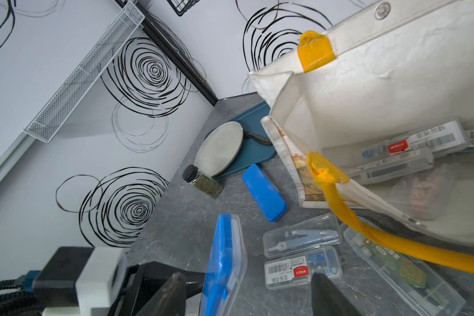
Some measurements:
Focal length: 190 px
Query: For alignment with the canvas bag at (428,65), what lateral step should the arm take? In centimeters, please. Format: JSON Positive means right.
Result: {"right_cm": 18.5}
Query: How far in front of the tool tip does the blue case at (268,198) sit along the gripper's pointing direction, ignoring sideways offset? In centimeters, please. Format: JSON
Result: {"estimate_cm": 28.6}
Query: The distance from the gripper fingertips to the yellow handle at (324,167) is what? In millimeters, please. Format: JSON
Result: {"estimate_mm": 103}
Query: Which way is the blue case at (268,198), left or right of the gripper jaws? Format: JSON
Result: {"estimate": "right"}
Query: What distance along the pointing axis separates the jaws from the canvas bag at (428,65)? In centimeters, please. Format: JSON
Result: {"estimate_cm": 16.4}
